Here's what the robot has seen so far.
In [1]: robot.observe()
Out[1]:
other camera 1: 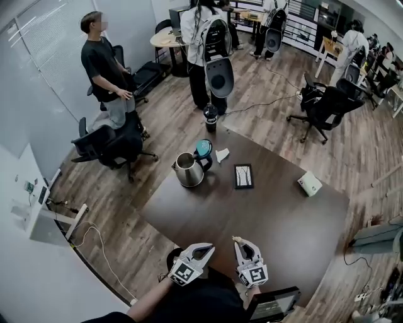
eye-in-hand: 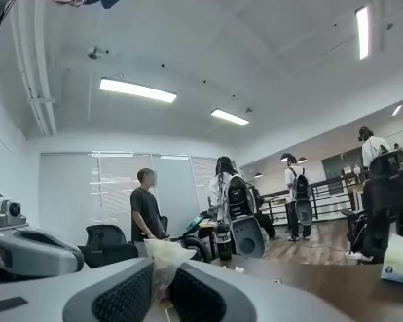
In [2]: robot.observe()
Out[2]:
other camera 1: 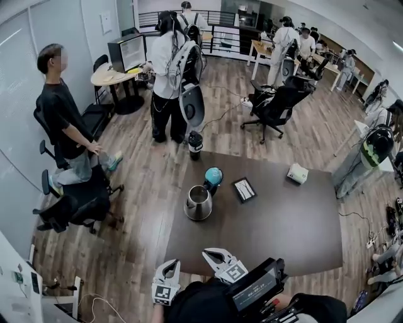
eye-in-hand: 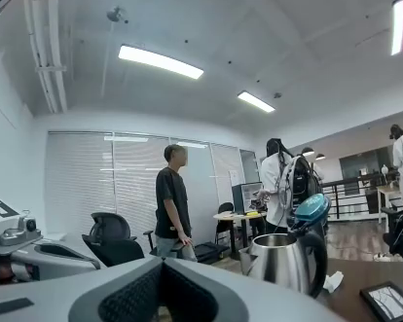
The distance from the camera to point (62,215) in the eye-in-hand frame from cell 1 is 5 feet.
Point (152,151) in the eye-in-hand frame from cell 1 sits 10 feet from the camera.
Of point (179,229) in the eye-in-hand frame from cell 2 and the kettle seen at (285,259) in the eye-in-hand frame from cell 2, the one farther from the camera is point (179,229) in the eye-in-hand frame from cell 2.
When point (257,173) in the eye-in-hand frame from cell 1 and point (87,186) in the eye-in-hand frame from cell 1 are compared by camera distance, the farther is point (257,173) in the eye-in-hand frame from cell 1.
